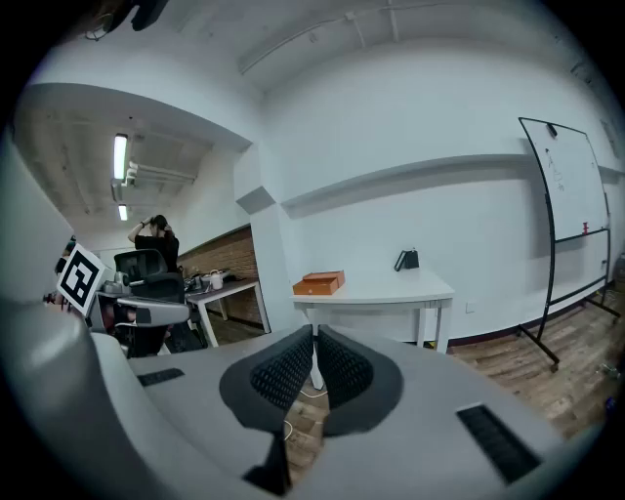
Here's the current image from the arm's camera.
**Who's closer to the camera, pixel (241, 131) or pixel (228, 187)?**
pixel (241, 131)

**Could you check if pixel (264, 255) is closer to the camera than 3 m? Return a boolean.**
true

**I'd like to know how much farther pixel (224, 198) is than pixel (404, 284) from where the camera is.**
1.38 m

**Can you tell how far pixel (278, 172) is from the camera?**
1.51 m

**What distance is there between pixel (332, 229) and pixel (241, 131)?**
1.48 m

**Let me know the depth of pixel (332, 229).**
1.46 m

